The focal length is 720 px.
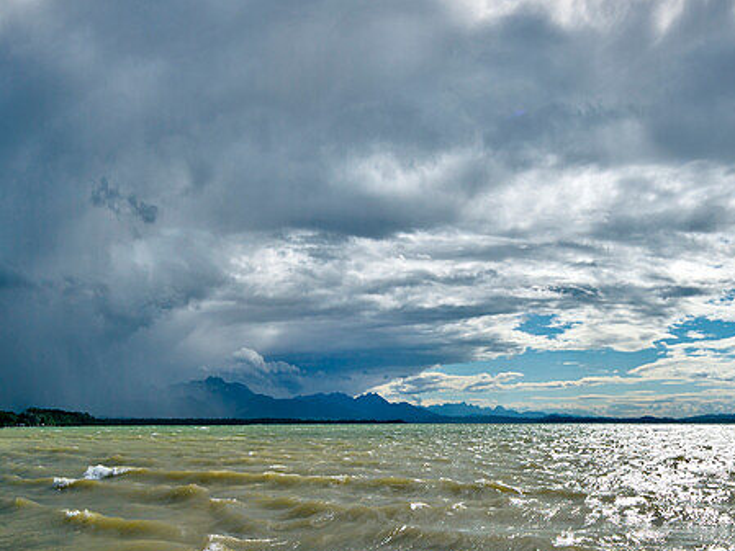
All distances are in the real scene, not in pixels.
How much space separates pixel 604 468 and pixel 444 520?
23.3m

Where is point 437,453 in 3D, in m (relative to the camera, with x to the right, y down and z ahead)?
(5.50, 13.52, 52.23)

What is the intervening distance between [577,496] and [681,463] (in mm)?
23586

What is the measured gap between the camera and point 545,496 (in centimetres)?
2556

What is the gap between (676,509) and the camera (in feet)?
71.8

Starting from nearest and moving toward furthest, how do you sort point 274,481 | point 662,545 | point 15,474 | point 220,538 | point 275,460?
point 662,545
point 220,538
point 274,481
point 15,474
point 275,460

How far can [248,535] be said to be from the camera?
19726mm

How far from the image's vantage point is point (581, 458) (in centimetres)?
4976

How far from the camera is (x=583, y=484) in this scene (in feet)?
97.8

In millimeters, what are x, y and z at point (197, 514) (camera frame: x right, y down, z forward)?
(-5406, 7959, 23855)

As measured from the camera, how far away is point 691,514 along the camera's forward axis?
67.8ft

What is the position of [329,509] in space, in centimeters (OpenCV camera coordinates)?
(-107, 759, 2273)

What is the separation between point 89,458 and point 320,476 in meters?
24.9

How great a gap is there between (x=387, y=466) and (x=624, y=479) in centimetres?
1319

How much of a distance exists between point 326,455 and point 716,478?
28.2m

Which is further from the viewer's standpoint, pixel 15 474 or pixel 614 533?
pixel 15 474

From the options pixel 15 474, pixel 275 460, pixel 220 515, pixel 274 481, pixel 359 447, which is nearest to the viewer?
pixel 220 515

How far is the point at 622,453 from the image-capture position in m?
58.5

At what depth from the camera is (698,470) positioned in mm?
38304

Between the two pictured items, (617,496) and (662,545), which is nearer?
(662,545)

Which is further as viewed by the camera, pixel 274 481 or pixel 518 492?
pixel 274 481

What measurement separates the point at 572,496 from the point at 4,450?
59.3 metres

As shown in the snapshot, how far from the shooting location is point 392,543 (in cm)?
1763
